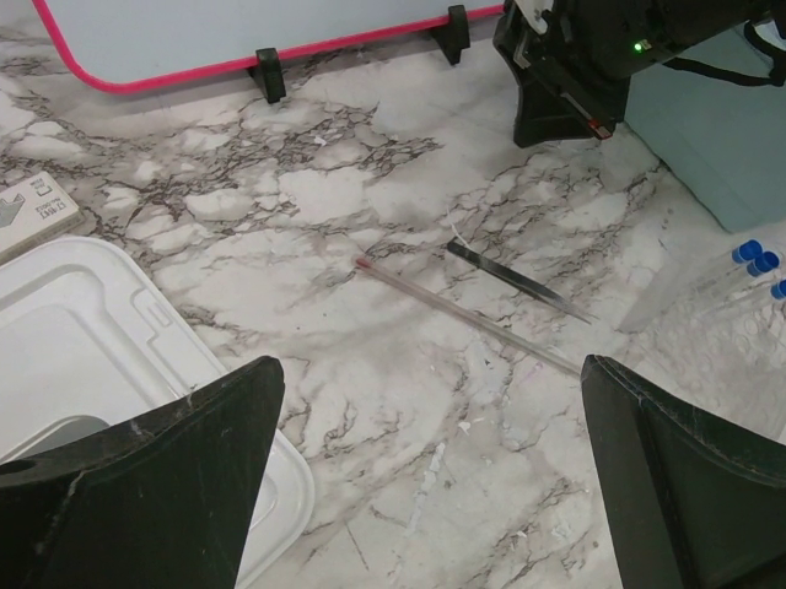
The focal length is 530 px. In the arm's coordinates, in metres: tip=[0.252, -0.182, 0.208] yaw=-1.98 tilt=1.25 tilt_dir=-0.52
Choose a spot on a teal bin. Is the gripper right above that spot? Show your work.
Teal bin: pixel (771, 150)
Going straight down, the gripper lands at: (348, 439)
Offset right in the image ≈ 0.276 m
Offset up in the image ≈ 0.199 m
Image right, in the arm's axes = (cos(yaw), sin(yaw)) = (cos(-1.98), sin(-1.98)) = (-0.398, -0.917)
Image up, in the arm's axes = (-sin(yaw), cos(yaw)) = (0.917, -0.398)
Move = offset right · image right + offset up · image up = 0.276 · (-0.398, -0.917) + 0.199 · (0.917, -0.398) = (0.073, -0.332) m
Target = tip + move = (0.252, -0.182) + (0.073, -0.332) = (0.325, -0.514) m
Length of the move = √(0.073² + (-0.332)²) = 0.340 m
Lined up (within 0.02 m)? 0.340 ≥ 0.02, so no
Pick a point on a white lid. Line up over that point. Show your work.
White lid: pixel (70, 350)
Going straight down, the gripper lands at: (348, 439)
Offset right in the image ≈ -0.151 m
Offset up in the image ≈ 0.040 m
Image right, in the arm's axes = (cos(yaw), sin(yaw)) = (cos(-1.98), sin(-1.98)) = (-0.398, -0.917)
Image up, in the arm's axes = (-sin(yaw), cos(yaw)) = (0.917, -0.398)
Move = offset right · image right + offset up · image up = -0.151 · (-0.398, -0.917) + 0.040 · (0.917, -0.398) = (0.097, 0.123) m
Target = tip + move = (0.252, -0.182) + (0.097, 0.123) = (0.349, -0.059) m
Length of the move = √(0.097² + 0.123²) = 0.157 m
Lined up before moving (within 0.02 m)? 0.157 ≥ 0.02, so no
